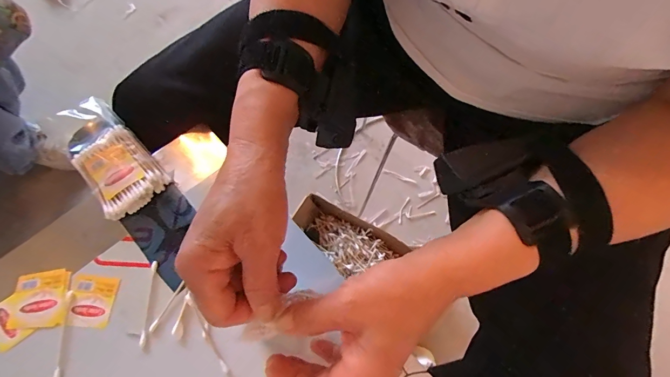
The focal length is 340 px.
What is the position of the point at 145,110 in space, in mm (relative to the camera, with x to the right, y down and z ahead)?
(-208, -85, 378)

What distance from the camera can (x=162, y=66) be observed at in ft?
1.194

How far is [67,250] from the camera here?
0.599 metres

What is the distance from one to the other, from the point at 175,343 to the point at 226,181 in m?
0.178

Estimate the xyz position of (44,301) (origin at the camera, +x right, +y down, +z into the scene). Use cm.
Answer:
(-25.7, 9.9, 30.4)

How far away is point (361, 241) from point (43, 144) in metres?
0.751

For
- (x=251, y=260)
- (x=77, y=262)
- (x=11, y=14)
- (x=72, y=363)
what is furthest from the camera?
(x=77, y=262)

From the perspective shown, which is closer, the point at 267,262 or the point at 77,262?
the point at 267,262

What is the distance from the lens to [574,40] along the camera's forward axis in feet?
0.568

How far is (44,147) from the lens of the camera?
2.570ft

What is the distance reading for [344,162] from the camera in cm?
86.2

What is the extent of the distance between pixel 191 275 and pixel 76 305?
188 millimetres

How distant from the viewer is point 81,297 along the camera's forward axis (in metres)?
0.307

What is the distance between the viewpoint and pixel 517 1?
171mm

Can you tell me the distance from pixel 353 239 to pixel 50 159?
728mm

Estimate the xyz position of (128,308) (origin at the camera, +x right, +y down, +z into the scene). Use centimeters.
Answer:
(-18.3, 10.6, 30.5)

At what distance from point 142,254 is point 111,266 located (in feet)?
0.092

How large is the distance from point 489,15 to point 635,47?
2.68 inches

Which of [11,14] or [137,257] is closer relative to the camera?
[137,257]

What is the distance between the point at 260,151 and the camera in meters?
0.215

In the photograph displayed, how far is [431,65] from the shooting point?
0.296 m

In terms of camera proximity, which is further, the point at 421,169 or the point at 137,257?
the point at 421,169

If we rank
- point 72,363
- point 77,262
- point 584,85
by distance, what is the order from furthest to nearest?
point 77,262, point 72,363, point 584,85
